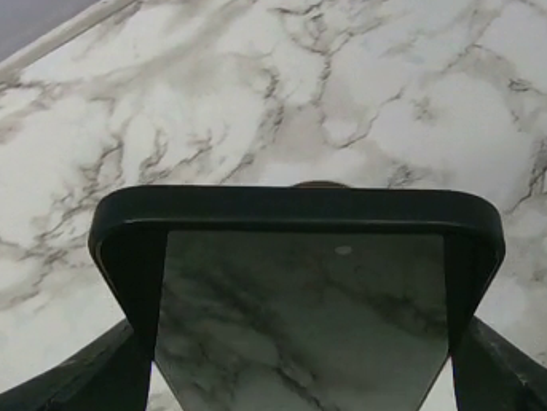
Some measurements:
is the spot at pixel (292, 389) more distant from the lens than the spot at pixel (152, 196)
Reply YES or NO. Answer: YES
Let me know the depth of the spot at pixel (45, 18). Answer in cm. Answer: roughly 41.5cm
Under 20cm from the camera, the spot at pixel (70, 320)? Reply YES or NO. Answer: NO
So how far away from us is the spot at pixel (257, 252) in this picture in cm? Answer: roughly 11.1cm
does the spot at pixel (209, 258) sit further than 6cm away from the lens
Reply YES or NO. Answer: YES
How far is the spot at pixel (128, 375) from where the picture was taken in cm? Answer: roughly 12.9cm
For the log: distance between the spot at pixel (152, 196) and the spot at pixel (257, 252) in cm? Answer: roughly 2.0cm
